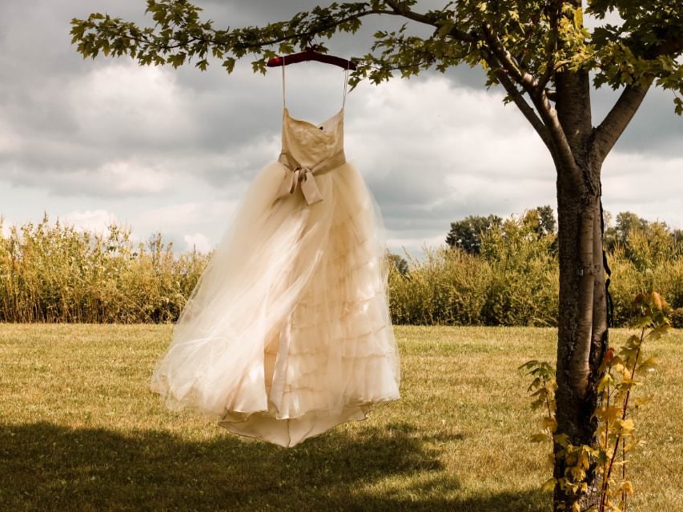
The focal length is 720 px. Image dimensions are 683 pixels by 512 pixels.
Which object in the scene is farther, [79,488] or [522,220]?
[522,220]

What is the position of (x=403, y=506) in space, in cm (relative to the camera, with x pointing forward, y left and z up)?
(428, -37, -150)

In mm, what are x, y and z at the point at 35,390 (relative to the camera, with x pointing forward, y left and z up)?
(7244, 3074, -1348)

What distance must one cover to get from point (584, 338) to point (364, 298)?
111 centimetres

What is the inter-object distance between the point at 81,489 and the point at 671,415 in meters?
4.94

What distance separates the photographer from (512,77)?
3452mm

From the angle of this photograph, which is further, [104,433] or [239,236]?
[104,433]

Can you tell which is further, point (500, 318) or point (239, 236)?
point (500, 318)

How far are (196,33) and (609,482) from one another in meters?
3.29

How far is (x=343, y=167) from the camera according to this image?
13.0ft

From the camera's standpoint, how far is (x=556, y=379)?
3645mm

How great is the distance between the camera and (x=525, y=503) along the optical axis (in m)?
4.31

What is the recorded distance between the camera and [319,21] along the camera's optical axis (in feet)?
12.9

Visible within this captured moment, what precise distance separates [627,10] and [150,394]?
548 centimetres

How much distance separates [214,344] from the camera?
11.6ft

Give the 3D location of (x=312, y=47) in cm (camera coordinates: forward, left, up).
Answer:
(394, 16, 114)

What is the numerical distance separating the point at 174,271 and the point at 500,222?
20.3ft

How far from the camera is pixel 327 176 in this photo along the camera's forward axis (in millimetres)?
3901

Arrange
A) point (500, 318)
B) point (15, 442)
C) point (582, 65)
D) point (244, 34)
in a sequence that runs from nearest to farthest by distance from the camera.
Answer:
point (582, 65), point (244, 34), point (15, 442), point (500, 318)

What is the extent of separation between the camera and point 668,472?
4.96 meters

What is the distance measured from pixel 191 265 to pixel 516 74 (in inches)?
406

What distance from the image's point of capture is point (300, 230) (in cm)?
378

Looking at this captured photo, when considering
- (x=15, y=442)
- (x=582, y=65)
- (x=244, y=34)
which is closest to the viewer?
(x=582, y=65)
